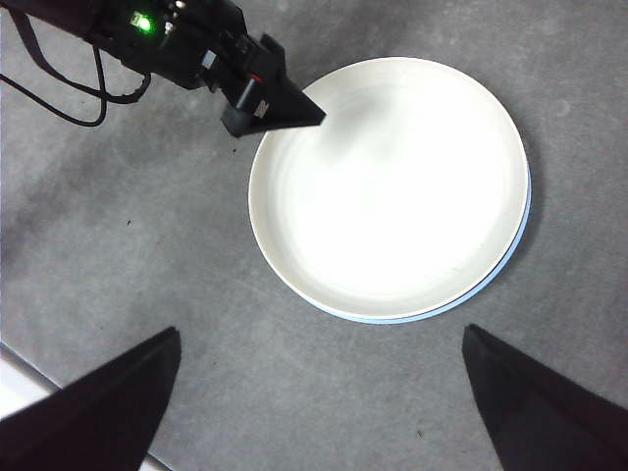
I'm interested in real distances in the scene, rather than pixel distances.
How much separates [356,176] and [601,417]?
299 millimetres

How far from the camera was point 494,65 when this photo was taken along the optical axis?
369 mm

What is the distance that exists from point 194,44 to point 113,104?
26.4cm

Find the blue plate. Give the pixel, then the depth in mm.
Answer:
(510, 248), 293 mm

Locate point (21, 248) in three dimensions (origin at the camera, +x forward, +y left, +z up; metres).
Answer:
(0.447, 0.302, -0.015)

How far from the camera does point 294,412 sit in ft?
1.041

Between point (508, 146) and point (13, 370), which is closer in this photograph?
point (508, 146)

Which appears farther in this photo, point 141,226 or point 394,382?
point 141,226

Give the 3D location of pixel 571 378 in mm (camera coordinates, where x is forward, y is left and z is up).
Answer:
(277, -155, -90)

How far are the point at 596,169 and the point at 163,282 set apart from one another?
351 millimetres

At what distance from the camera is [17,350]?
40.5cm

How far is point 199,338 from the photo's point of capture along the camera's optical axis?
0.359 meters

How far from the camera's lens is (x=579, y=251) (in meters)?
0.301

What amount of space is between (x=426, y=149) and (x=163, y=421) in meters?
0.296

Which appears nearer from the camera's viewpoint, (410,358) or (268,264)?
(410,358)

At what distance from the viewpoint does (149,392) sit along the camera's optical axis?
104 mm

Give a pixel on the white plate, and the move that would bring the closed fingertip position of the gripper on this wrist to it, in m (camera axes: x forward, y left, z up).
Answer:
(388, 186), offset (0.232, -0.052, 0.068)

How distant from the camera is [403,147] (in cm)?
36.2

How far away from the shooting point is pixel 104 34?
25.0 cm
